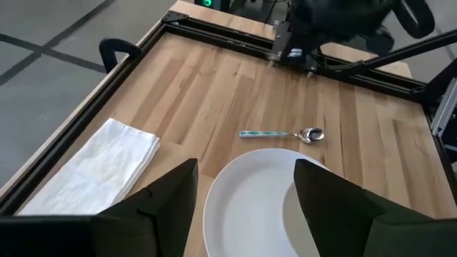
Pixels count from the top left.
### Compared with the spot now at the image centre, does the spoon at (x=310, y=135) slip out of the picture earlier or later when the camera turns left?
earlier

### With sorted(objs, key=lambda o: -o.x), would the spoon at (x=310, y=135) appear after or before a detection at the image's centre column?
before

